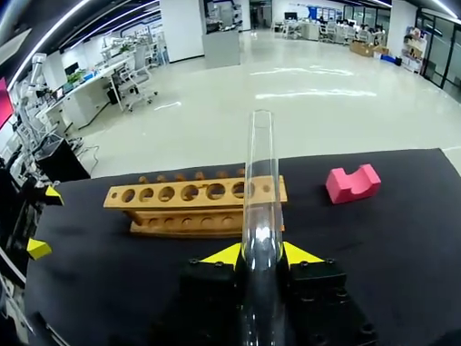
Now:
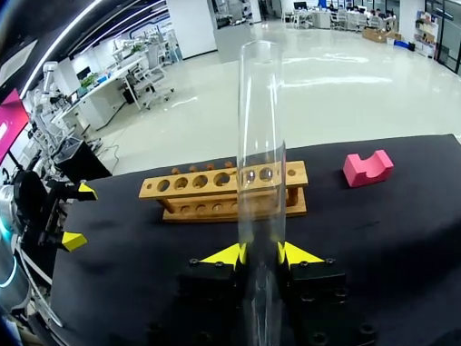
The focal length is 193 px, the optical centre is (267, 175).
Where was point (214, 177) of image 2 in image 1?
[182, 190]
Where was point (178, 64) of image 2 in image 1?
[164, 67]
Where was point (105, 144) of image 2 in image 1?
[86, 144]
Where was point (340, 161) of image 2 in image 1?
[323, 175]
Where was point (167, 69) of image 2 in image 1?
[152, 71]
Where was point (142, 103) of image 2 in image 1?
[124, 104]
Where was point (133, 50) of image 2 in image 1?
[122, 49]
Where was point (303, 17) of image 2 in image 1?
[292, 28]
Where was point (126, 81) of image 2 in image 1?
[111, 80]
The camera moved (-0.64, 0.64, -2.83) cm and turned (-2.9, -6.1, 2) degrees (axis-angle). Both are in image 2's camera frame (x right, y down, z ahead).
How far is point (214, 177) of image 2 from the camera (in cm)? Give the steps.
Same point in image 1: (182, 190)
Lens distortion: too large to triangulate
Estimated depth: about 23.8 cm
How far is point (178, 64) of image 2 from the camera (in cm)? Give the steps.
Same point in image 1: (164, 67)
Lens distortion: too large to triangulate
Estimated depth: about 379.0 cm
